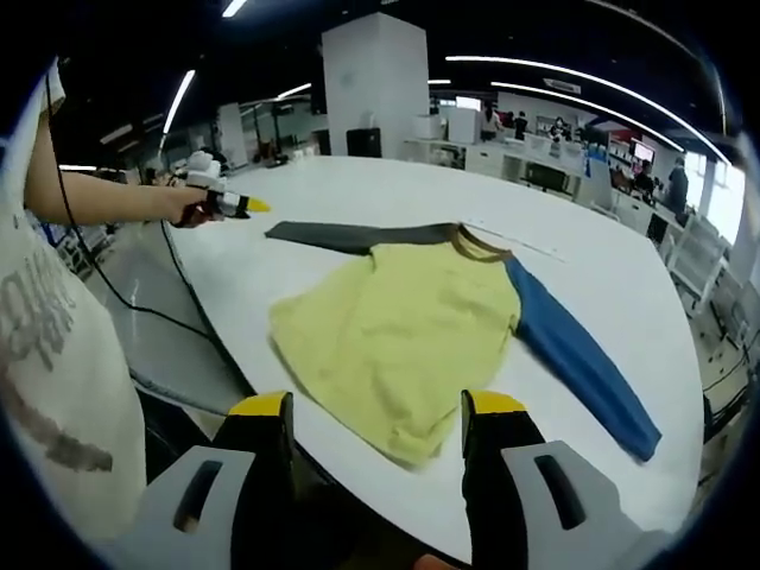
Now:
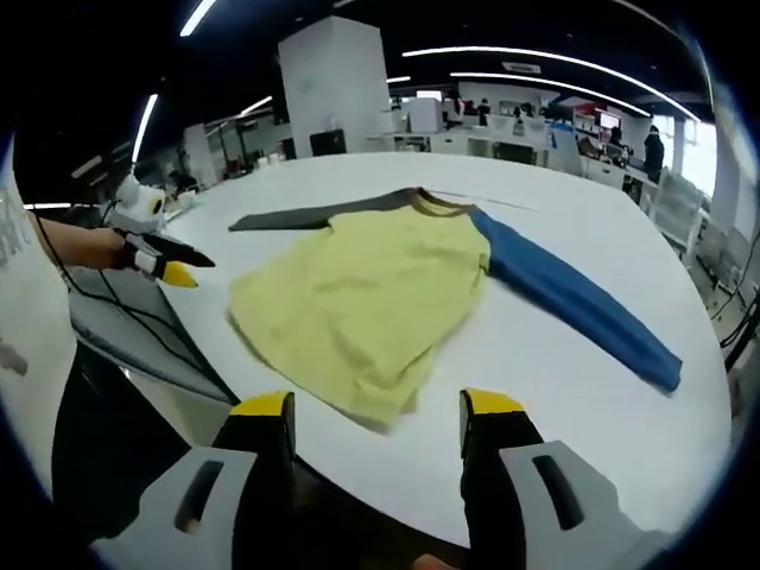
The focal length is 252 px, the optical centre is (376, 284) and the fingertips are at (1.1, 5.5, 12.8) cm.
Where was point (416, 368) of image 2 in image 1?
[445, 423]
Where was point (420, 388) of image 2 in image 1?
[446, 437]
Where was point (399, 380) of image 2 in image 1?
[430, 432]
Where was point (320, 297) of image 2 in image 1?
[362, 339]
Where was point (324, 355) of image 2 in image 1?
[365, 398]
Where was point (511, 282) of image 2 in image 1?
[533, 345]
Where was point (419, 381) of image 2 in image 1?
[446, 433]
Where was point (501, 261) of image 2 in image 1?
[528, 326]
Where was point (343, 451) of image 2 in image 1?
[378, 481]
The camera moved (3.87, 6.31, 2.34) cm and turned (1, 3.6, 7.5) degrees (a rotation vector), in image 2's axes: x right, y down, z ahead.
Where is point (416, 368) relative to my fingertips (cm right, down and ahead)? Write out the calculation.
Same point in image 1: (445, 423)
Lens distortion: too large to triangulate
Estimated depth ≈ 19.6 cm
Right of the camera ≈ 3.2 cm
Down from the camera ≈ 6.9 cm
From the fingertips = (right, down, depth) − fingertips = (3.2, 6.9, 19.6) − (1.1, 5.5, 12.8) = (2.1, 1.4, 6.8) cm
Between the fingers? no
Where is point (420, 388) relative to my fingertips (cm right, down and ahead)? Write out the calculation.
Same point in image 1: (446, 437)
Lens distortion: too large to triangulate
Estimated depth ≈ 18.6 cm
Right of the camera ≈ 3.5 cm
Down from the camera ≈ 8.3 cm
From the fingertips = (right, down, depth) − fingertips = (3.5, 8.3, 18.6) − (1.1, 5.5, 12.8) = (2.4, 2.8, 5.8) cm
Between the fingers? no
